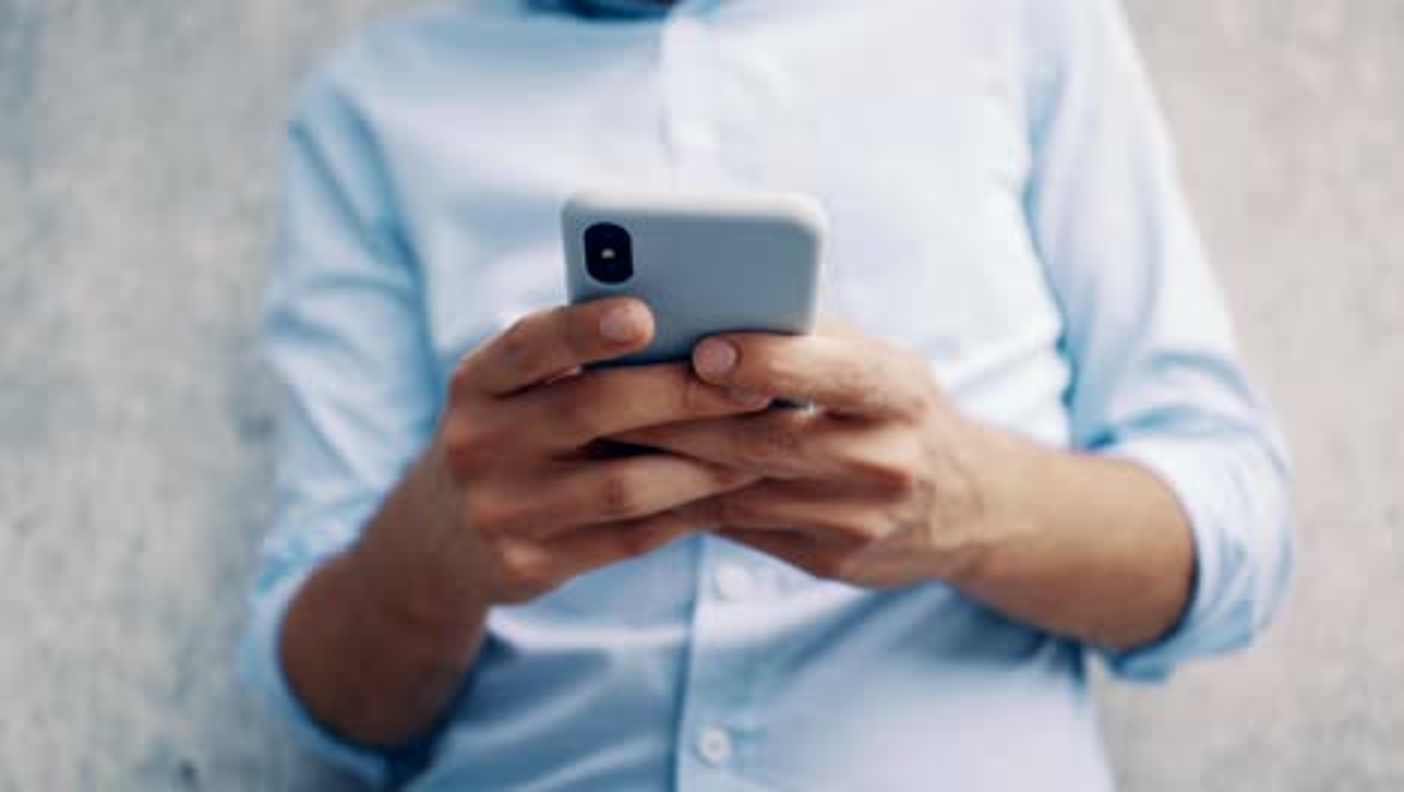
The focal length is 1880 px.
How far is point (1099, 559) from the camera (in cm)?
66.5
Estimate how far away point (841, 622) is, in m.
0.682
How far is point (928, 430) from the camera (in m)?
0.605
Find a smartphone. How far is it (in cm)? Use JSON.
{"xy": [697, 262], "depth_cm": 53.6}
